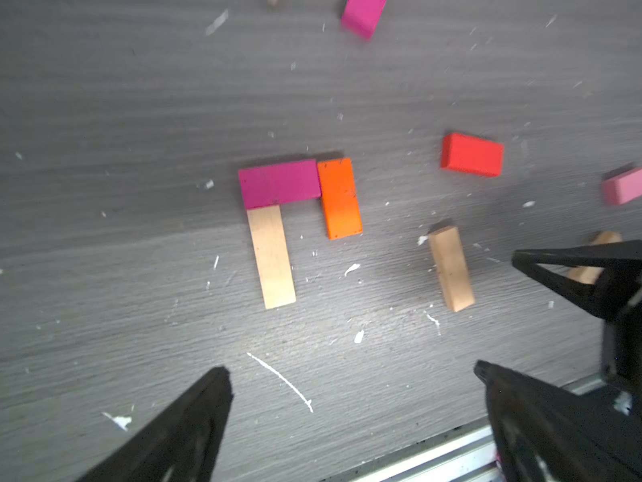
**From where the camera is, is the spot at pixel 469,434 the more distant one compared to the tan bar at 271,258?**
yes

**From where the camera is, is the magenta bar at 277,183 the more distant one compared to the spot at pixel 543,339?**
no

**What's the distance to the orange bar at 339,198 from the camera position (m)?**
0.217 meters

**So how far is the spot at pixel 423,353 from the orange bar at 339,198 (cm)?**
16.6 centimeters

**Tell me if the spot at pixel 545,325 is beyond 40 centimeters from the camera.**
no

